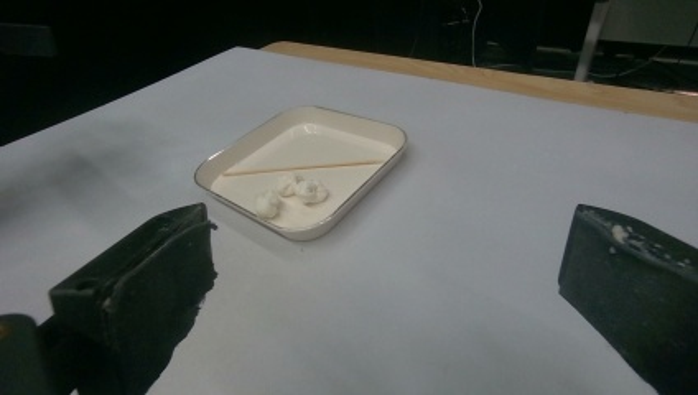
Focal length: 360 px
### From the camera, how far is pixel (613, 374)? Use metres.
That's 0.166 m.

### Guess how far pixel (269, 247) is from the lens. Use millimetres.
258 mm or so.

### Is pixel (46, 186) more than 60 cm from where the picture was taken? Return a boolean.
False

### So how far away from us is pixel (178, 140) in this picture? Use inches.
Its depth is about 15.9 in.

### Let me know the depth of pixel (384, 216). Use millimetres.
Close to 266 mm.

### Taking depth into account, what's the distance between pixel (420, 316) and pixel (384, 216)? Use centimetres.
~8.5 cm

